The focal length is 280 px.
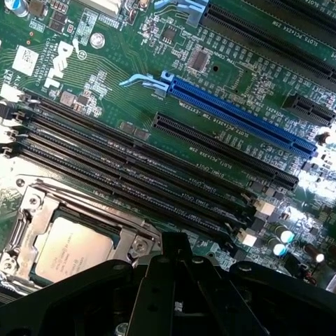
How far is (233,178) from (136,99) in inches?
2.90

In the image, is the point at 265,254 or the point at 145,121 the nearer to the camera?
the point at 145,121

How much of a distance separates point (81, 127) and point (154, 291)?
0.101 metres

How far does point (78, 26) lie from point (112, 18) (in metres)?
0.019

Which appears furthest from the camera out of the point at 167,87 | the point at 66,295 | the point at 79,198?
the point at 79,198

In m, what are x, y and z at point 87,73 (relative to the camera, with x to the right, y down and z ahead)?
(-0.045, -0.053, 0.150)

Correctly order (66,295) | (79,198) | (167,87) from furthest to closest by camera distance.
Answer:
1. (79,198)
2. (167,87)
3. (66,295)

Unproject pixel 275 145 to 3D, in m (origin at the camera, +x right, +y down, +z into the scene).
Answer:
(0.062, -0.013, 0.163)

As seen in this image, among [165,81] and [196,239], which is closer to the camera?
[165,81]

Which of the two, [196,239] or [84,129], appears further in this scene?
[196,239]

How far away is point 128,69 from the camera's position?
0.497ft

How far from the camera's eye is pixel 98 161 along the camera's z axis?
0.516 feet

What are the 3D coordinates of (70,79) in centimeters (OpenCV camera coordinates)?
(-5.4, -4.9, 15.0)

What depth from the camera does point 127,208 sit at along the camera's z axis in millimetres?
165

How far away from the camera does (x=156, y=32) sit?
149 millimetres

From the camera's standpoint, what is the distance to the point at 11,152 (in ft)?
0.473

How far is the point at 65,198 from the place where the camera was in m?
0.159

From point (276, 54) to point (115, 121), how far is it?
94 millimetres

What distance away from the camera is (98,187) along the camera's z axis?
0.523 ft

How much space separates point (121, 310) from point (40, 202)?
0.282ft

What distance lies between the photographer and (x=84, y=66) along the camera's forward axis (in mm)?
150

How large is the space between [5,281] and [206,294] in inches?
5.63

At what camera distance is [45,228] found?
15.8 cm
